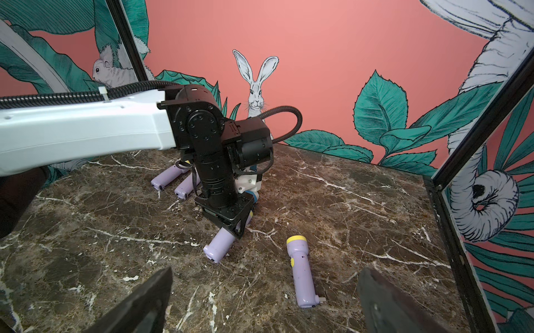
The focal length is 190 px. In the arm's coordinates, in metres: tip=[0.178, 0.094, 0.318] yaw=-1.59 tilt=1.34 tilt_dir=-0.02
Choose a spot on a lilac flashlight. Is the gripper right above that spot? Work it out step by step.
Lilac flashlight: at (308, 300)
Going straight down, the gripper lands: below the picture
Error right in the picture ~ 0.072 m
Error up in the picture ~ 0.080 m
Picture right, in the arm's axes = (cos(yaw), sin(yaw)) = (cos(-1.59), sin(-1.59)) = (-0.019, -1.000)
Picture up, in the arm's axes = (-sin(yaw), cos(yaw)) = (1.000, -0.019)
Move = error right * picture right + error up * picture up = 0.072 * (-0.019, -1.000) + 0.080 * (1.000, -0.019) = (0.079, -0.074) m
New position = tip + move = (0.178, 0.094) + (0.079, -0.074) = (0.257, 0.020) m
Length of the move = sqrt(0.079**2 + (-0.074)**2) = 0.108 m
Lined up (within 0.02 m)? 0.108 >= 0.02, so no
